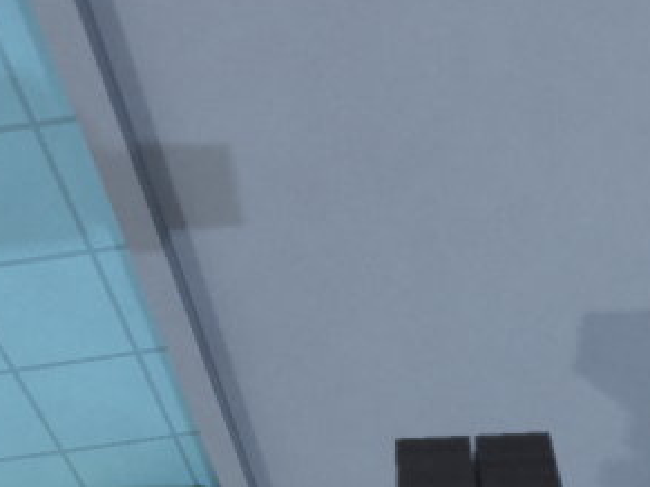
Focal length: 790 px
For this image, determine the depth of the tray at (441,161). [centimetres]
The tray at (441,161) sits about 16.7 centimetres away.
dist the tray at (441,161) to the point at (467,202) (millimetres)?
Just about 12 millimetres.
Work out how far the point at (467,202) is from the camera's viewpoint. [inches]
Roughly 6.8 inches from the viewpoint.
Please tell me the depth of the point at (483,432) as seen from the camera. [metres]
I'd say 0.216 metres.
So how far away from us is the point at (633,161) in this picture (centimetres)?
The point at (633,161) sits about 16.7 centimetres away.
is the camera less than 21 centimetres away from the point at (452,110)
yep
